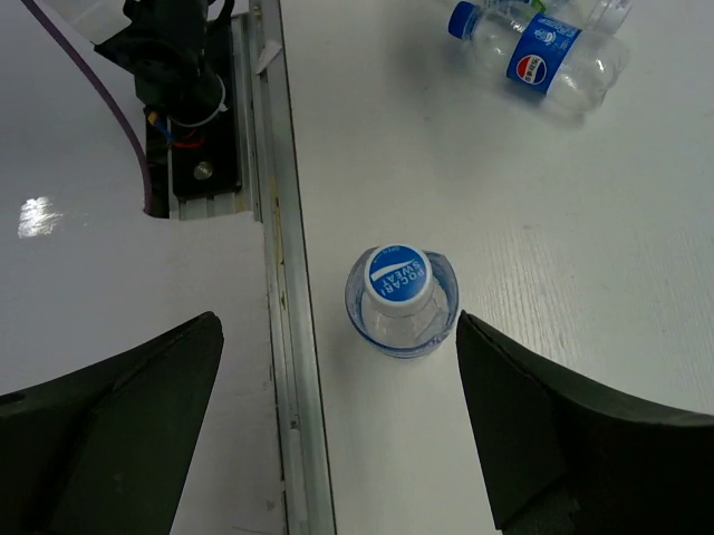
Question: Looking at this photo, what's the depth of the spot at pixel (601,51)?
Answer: I'd say 36.1 centimeters.

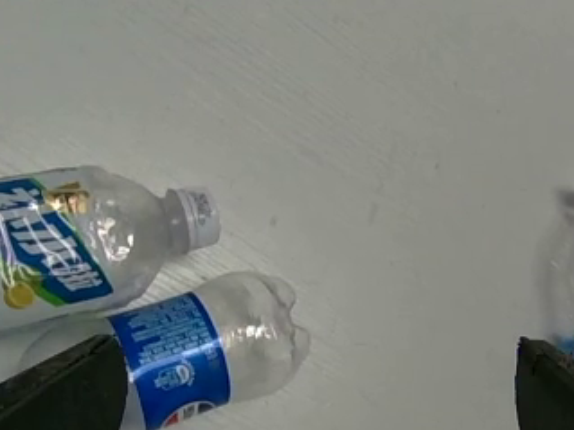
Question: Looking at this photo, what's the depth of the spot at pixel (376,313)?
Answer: I'd say 41.6 centimeters.

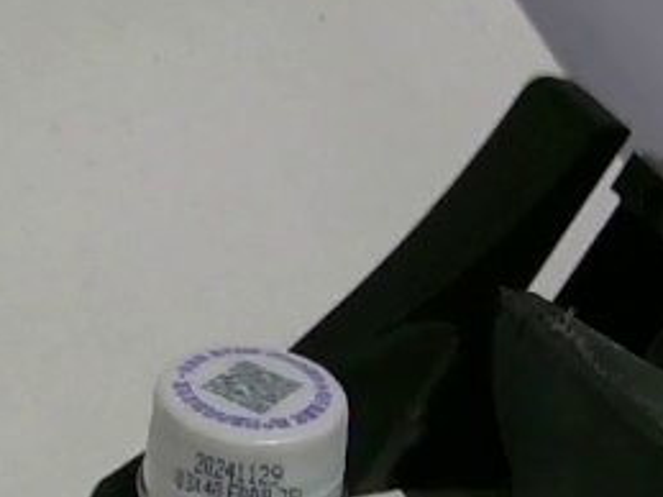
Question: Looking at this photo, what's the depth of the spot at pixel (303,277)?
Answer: I'd say 51.3 centimeters.

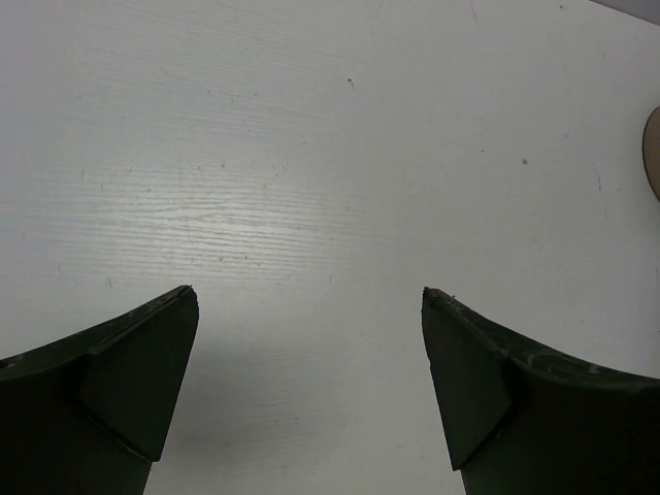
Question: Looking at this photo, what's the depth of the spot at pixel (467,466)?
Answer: I'd say 10.3 centimeters.

